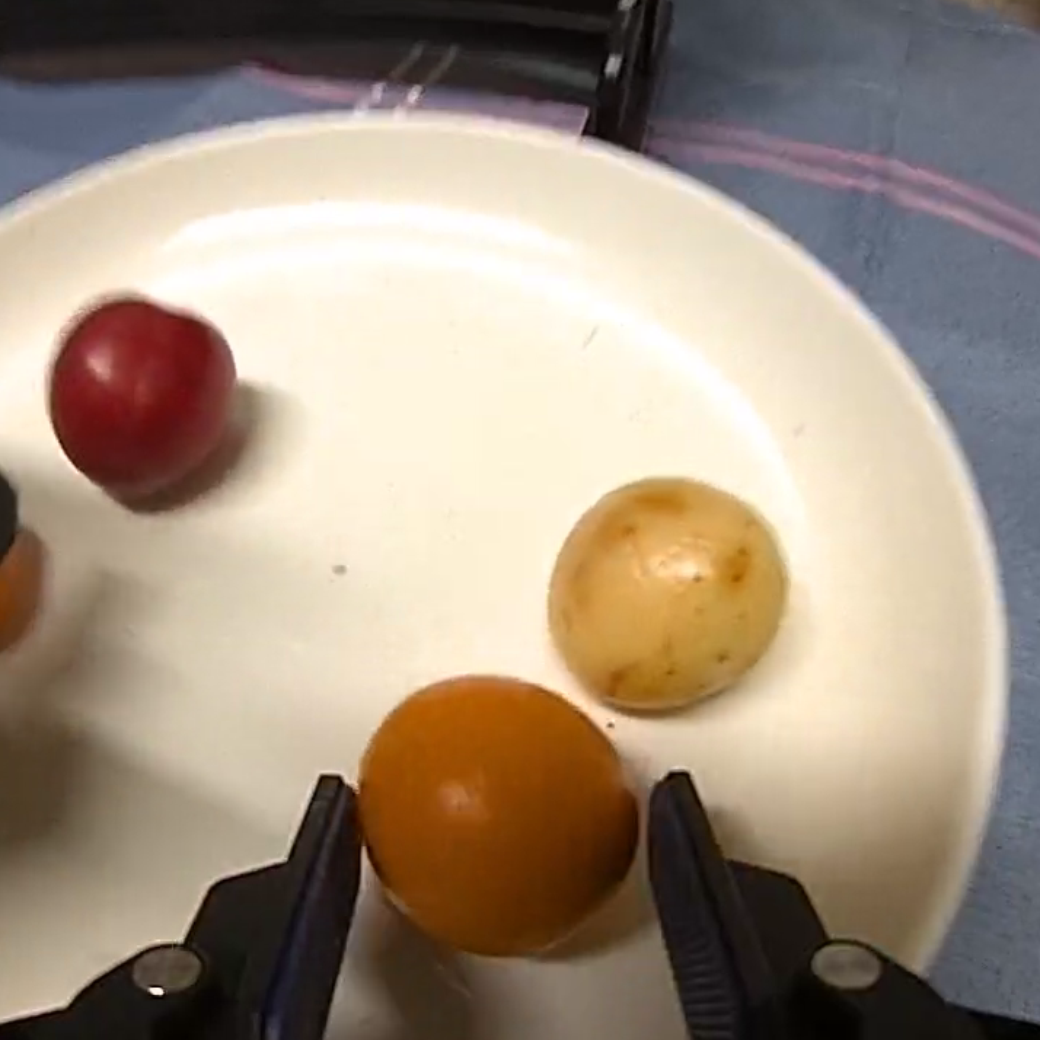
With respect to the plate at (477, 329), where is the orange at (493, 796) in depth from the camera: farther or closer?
closer
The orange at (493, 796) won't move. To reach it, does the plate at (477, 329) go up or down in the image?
down
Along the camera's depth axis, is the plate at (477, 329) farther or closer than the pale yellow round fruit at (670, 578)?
farther
